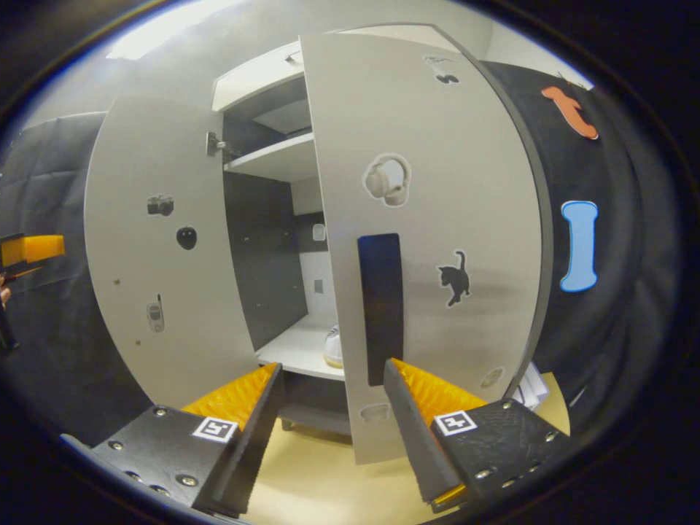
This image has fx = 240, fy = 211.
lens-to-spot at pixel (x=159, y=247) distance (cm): 24.3
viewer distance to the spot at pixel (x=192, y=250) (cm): 30.3
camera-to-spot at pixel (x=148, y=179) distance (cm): 21.3
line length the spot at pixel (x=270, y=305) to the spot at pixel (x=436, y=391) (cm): 46.6
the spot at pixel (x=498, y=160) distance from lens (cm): 20.7
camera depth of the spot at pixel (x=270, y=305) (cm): 50.4
